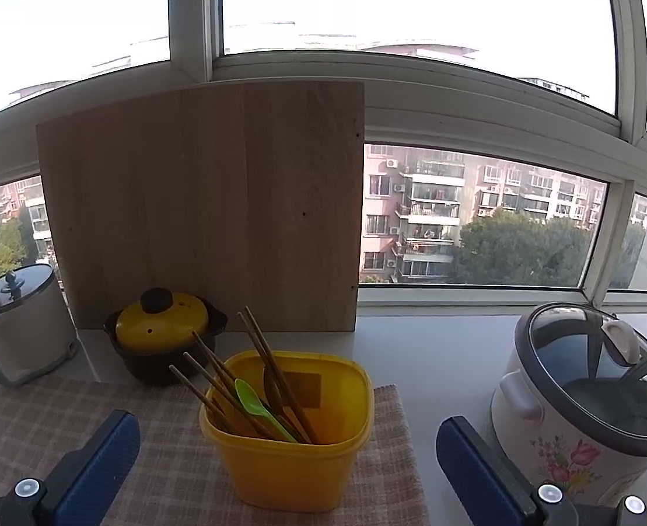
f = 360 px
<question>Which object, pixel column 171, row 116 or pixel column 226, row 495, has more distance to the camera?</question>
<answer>Pixel column 171, row 116.</answer>
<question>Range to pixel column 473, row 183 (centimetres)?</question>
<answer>Around 64.5 centimetres.</answer>
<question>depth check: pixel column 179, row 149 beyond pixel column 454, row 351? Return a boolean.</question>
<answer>False</answer>
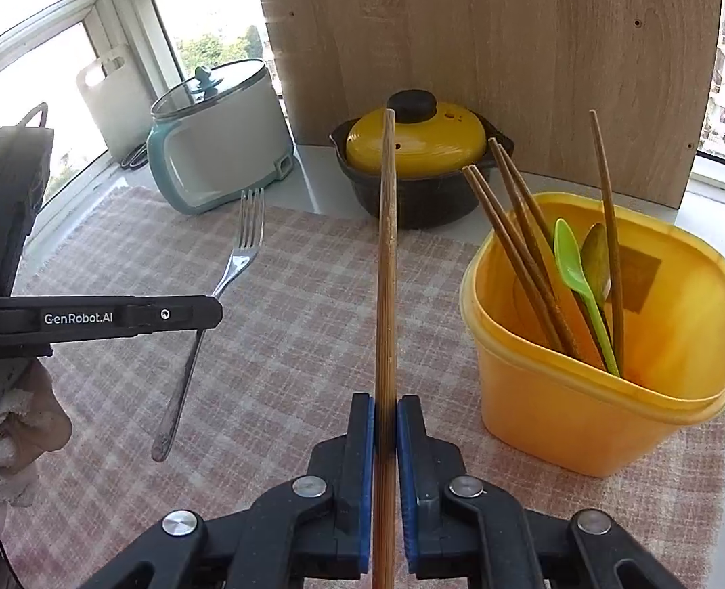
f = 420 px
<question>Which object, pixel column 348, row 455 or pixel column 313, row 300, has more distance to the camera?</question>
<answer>Pixel column 313, row 300.</answer>
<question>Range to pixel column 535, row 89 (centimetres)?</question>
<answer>Around 38.9 centimetres.</answer>
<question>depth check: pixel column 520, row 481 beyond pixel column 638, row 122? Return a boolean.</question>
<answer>False</answer>
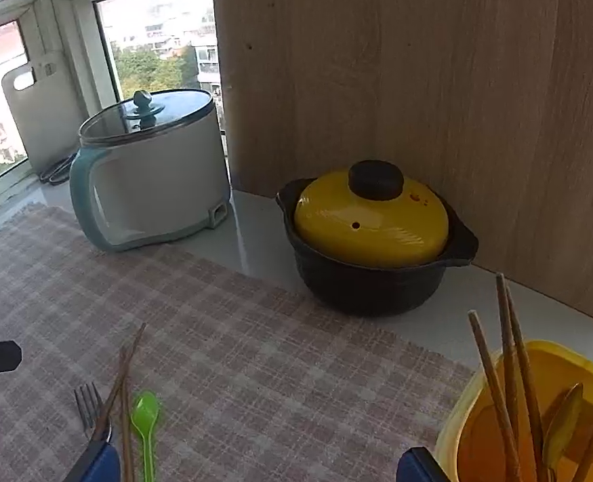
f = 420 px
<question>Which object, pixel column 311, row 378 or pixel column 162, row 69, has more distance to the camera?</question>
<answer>Pixel column 162, row 69.</answer>
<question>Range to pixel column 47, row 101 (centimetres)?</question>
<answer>Around 68.8 centimetres.</answer>
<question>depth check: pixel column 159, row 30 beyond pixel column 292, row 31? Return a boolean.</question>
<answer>True</answer>
